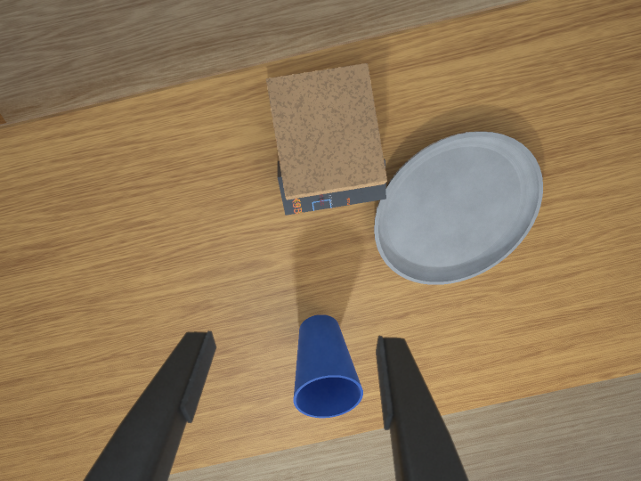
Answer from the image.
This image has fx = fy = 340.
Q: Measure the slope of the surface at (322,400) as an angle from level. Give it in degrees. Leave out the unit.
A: 83
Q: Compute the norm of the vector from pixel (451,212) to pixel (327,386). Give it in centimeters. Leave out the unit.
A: 25.5
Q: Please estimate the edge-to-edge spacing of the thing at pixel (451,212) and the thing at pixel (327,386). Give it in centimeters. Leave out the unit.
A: 10.4
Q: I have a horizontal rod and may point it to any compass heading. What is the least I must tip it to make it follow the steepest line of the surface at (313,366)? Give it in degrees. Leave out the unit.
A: 83
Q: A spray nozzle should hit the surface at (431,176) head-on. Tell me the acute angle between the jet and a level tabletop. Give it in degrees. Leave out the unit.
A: 90
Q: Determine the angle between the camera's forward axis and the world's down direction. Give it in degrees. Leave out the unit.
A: 33
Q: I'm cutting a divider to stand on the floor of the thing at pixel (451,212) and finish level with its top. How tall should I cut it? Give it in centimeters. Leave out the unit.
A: 1.1
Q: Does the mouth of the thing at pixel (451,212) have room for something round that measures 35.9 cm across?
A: no
